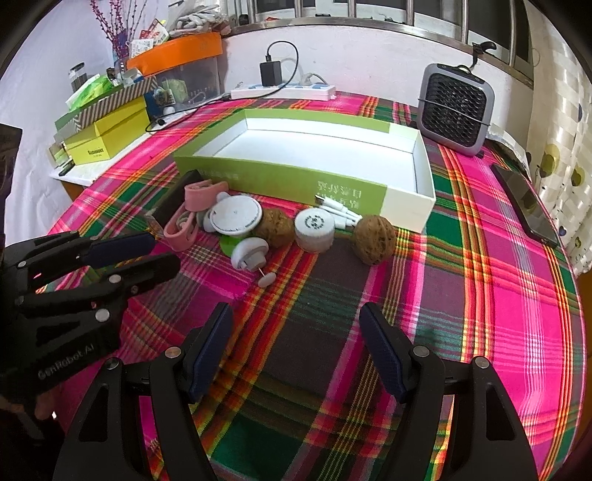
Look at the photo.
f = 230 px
In the image, the grey fan is, relative to the white cap at 315,225, on the right.
The charger, as compared with the grey fan, is found further to the left in the image.
toward the white cap at 315,225, the camera-relative depth direction for the charger: closer
